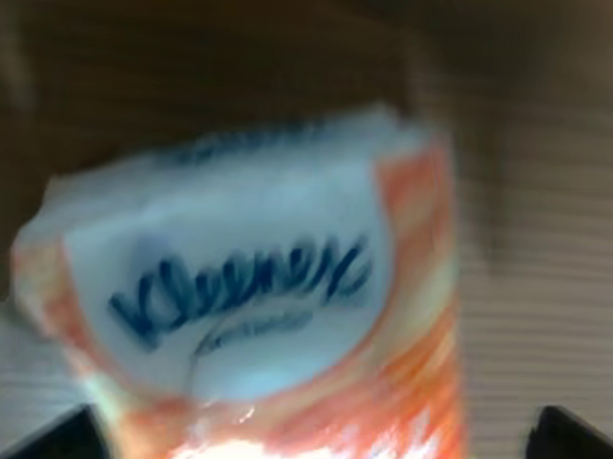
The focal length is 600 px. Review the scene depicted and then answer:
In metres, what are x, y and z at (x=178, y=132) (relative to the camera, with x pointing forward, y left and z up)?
(0.090, 0.019, 0.015)

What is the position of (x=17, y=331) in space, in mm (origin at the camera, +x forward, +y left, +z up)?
(100, 48, -17)

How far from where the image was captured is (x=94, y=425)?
9.1 cm

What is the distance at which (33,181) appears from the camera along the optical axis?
0.09 meters

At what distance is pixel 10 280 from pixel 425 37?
7.5 cm

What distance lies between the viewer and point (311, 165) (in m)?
0.09

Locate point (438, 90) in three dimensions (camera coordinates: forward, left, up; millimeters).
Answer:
(95, -21, 22)

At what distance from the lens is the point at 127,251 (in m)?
0.08

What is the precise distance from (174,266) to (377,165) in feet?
0.11

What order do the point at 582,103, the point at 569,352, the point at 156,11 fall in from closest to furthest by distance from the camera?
the point at 156,11 < the point at 582,103 < the point at 569,352

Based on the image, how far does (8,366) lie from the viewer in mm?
102

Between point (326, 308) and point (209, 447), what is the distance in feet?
0.10

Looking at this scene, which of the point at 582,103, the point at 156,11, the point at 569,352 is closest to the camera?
the point at 156,11

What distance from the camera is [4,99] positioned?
0.08 meters

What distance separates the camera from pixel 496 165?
104mm

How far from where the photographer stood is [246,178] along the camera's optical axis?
0.282 feet

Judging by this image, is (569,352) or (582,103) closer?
(582,103)

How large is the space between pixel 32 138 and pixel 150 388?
0.132 ft

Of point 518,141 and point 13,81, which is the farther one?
point 518,141

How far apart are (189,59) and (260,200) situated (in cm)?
2.3

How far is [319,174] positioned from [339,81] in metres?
0.01

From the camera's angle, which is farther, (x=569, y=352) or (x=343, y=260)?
(x=569, y=352)

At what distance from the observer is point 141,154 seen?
0.295ft
